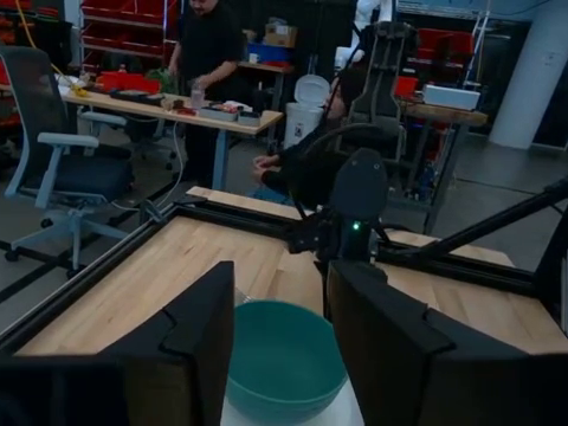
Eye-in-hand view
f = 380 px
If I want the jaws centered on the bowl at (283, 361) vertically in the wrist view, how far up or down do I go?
0.264m down.

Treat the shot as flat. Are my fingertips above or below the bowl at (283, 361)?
Above.

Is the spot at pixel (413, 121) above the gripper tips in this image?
Yes.

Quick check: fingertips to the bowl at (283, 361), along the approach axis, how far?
Approximately 0.275m.

